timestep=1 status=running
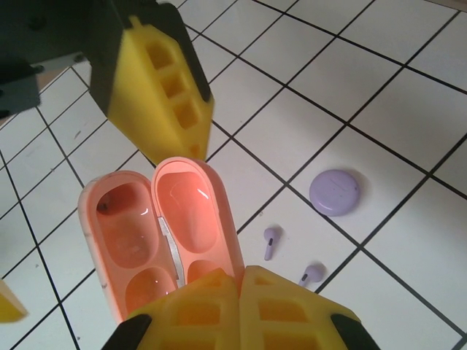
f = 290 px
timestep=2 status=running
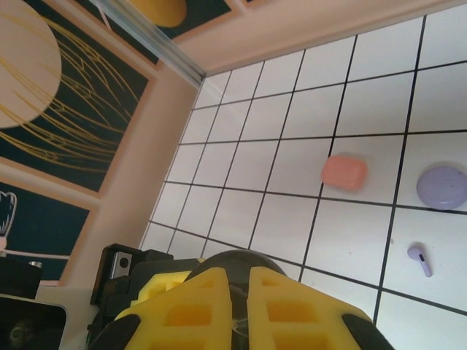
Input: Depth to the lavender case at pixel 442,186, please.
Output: It's 0.311 m away.
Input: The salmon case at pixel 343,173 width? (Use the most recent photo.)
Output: 0.058 m
